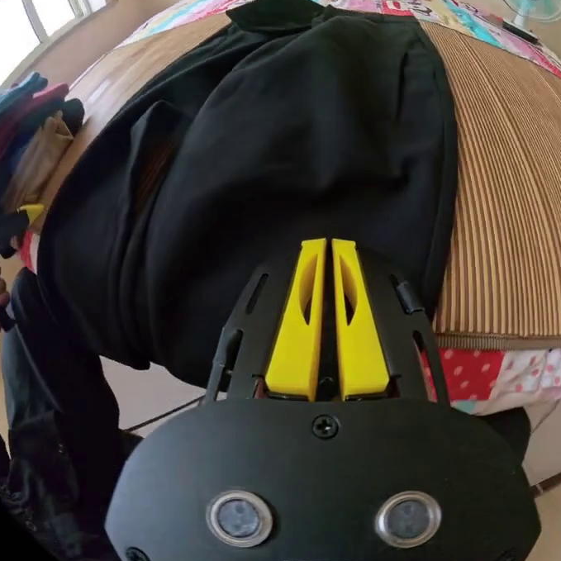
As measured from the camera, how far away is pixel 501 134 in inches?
6.50

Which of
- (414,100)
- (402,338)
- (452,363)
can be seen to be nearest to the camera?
(402,338)

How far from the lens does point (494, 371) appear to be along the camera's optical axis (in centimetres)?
12.8

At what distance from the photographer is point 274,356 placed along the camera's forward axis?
71 millimetres

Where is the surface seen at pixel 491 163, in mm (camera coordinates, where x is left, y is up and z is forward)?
(-229, 125, 161)

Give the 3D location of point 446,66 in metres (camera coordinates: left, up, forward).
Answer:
(-0.266, 0.360, 0.209)

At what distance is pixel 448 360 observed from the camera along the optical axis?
14.0 cm

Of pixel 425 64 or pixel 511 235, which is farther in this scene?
pixel 425 64

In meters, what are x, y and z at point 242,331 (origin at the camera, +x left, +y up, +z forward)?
(0.013, -0.018, 0.080)

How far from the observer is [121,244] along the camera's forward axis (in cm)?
20.8

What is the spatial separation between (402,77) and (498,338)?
343 millimetres

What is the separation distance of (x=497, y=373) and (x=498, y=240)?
0.119 m

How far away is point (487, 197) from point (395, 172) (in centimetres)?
10.5

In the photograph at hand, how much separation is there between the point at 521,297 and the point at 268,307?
0.705ft

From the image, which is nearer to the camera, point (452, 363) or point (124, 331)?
point (452, 363)

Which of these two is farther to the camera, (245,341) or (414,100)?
(414,100)

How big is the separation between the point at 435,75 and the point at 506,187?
0.701 feet

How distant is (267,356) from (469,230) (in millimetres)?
198

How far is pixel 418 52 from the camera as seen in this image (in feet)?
0.732

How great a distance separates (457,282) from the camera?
0.481ft

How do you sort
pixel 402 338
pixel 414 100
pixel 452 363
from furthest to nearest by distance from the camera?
pixel 414 100
pixel 452 363
pixel 402 338

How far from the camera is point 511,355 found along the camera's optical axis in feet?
0.408

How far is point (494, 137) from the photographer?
0.166m
